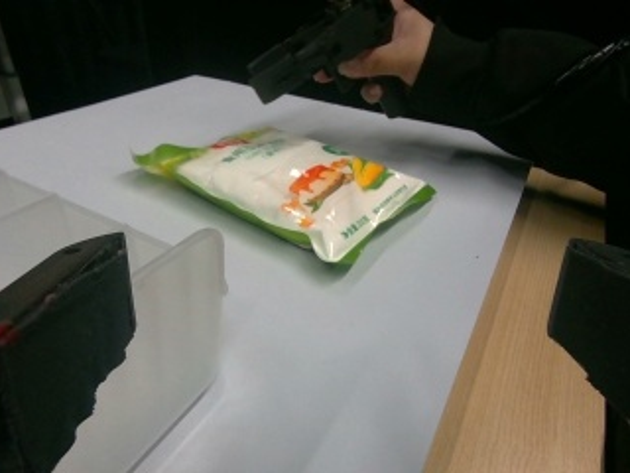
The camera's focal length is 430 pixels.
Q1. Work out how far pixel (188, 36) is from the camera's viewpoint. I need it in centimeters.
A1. 126.4

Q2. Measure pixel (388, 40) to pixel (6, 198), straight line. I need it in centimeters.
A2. 30.6

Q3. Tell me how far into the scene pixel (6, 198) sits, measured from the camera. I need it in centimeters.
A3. 23.1

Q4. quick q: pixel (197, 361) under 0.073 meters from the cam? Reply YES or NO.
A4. NO

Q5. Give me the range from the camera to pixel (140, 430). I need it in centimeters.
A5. 15.2

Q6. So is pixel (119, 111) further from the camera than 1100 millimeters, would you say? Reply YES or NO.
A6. NO

